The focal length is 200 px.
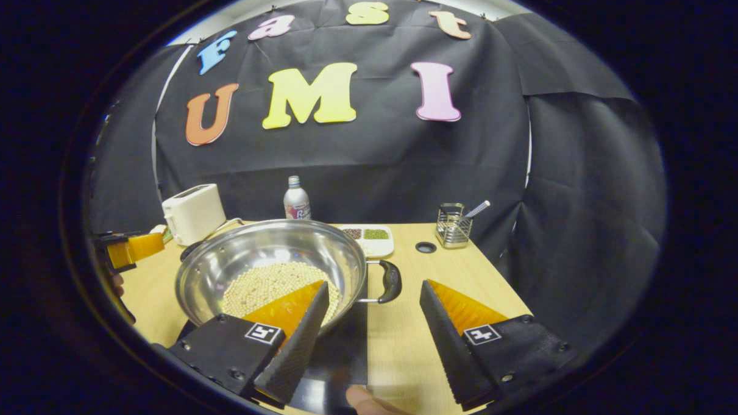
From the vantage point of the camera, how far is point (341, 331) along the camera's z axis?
21.2 cm

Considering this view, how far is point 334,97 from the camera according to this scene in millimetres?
620

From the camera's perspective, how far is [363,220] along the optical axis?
0.771 metres

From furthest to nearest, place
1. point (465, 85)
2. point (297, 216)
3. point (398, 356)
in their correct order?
point (465, 85), point (297, 216), point (398, 356)

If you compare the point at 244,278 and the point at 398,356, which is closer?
the point at 398,356

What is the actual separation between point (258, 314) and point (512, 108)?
0.986 m

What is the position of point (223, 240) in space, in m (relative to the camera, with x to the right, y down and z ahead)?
(-0.289, 0.073, 0.304)

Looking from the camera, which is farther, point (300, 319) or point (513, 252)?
point (513, 252)

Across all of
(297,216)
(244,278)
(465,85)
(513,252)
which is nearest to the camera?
(244,278)

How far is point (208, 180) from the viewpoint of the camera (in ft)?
2.231

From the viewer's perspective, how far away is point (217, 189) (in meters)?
0.561

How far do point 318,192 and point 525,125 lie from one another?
0.944 meters

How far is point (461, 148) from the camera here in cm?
65.4

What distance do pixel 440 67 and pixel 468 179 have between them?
0.534 m

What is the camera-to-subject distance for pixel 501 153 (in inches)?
25.09

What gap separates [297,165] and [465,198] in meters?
0.679

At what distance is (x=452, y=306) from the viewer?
3.79 inches

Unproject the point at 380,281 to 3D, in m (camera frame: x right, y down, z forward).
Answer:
(0.022, 0.164, 0.357)

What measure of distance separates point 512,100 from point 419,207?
0.700 meters

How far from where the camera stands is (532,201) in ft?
2.026

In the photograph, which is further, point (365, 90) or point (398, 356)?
point (365, 90)

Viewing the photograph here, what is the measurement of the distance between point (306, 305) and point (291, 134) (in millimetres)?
721

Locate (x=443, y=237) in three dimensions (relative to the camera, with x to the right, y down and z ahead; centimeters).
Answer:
(19.7, 9.0, 48.8)
